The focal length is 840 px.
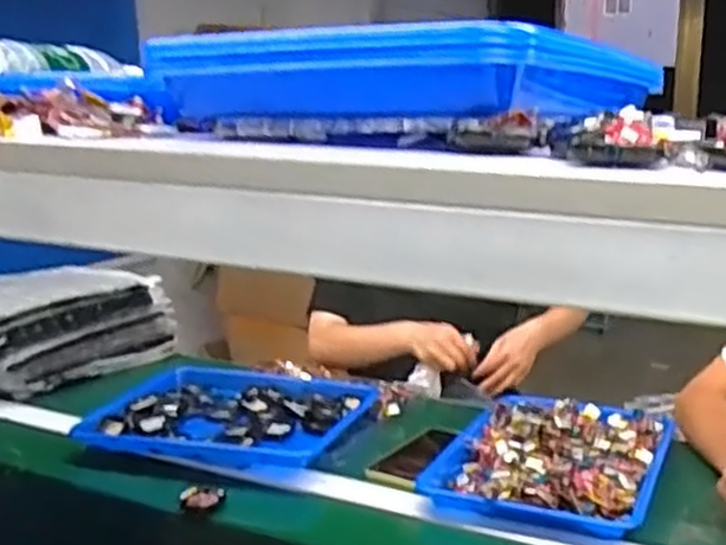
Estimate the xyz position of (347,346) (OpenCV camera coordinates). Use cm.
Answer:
(-1.9, 12.9, 147.4)

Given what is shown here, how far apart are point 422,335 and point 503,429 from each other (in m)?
0.342

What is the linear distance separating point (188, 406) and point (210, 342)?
1558 mm

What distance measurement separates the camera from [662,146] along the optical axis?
347 mm

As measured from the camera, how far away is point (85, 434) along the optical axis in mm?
1059

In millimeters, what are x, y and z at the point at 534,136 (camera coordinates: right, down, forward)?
(86, -67, 411)

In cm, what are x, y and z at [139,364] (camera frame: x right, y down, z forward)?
(-33.6, 14.4, 136.6)

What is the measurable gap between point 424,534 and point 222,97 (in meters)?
0.577

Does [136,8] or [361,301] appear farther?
[136,8]

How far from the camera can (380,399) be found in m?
1.119

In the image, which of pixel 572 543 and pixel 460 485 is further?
pixel 460 485

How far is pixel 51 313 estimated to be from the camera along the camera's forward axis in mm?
1252

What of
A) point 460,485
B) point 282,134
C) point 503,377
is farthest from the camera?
point 503,377

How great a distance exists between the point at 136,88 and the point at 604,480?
0.597 meters

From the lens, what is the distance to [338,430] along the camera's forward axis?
1044 mm

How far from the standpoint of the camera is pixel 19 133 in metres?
0.513

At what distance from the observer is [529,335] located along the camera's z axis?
138.2cm

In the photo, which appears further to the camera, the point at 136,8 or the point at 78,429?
the point at 136,8

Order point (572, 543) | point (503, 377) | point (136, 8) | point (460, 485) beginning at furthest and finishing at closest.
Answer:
point (136, 8), point (503, 377), point (460, 485), point (572, 543)

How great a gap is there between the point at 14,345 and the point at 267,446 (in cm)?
42.0

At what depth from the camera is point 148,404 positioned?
1112 mm

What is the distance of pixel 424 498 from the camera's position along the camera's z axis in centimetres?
88.2

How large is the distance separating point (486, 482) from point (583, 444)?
149mm
